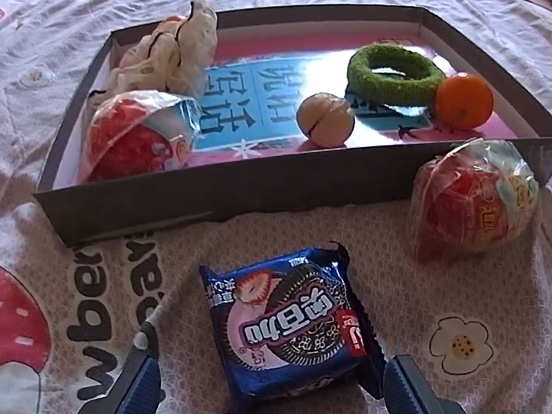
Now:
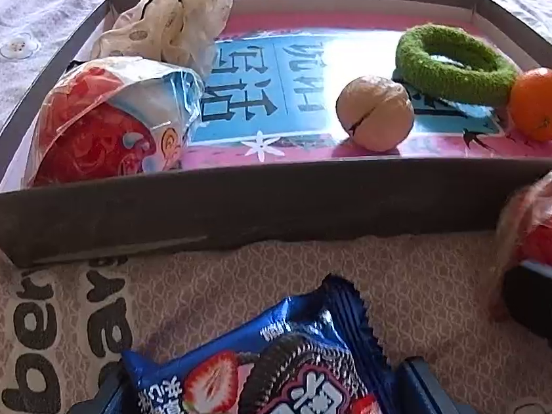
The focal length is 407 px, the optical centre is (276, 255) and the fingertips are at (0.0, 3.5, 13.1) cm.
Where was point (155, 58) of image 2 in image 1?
[164, 89]
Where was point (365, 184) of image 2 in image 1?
[315, 169]
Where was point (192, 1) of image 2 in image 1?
[186, 41]
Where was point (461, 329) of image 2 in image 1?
[392, 263]
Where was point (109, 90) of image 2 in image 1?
[141, 115]
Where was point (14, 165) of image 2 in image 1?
[62, 170]
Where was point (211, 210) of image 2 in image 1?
[212, 194]
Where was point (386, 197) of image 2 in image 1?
[335, 179]
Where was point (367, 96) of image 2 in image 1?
[317, 109]
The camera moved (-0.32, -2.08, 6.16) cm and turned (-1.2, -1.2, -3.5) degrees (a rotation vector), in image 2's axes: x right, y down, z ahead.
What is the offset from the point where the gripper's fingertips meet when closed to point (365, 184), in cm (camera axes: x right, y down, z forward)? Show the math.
In image 1: (315, 169)
Lens distortion: small
With the camera's turn undone = (315, 169) rotated by (1.2, 1.2, 3.5) degrees = (329, 163)
Shift in x = 329 - 365 = -36 px
Pixels from centre = 329 - 276 = 53 px
Depth = (focal length * move right - pixels from centre * move ahead) / shift = (407 * (-0.32) - 53 * 6.16) / (-36) = (-130.24 - 326.48) / (-36) = -456.72 / (-36) = 12.7 cm
Right of the camera = (x - centre x) * depth / focal length = (365 - 276) * 12.7 / 407 = 2.8 cm
Down from the camera = (y - centre y) * depth / focal length = (184 - 255) * 12.7 / 407 = -2.2 cm
Offset = (right, down, depth) - fingertips = (2.8, -2.2, 12.7) - (0.0, 3.5, 13.1) = (2.8, -5.7, -0.4) cm
Would closing now pinch that exact spot? no
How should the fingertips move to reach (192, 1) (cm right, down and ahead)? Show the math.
In image 1: (186, 41)
Lens distortion: too large to triangulate
Depth by eye ≈ 17.4 cm
Right of the camera ≈ -4.2 cm
Down from the camera ≈ -12.9 cm
Offset = (right, down, depth) - fingertips = (-4.2, -12.9, 17.4) - (0.0, 3.5, 13.1) = (-4.2, -16.4, 4.3) cm
Would closing now pinch that exact spot? no
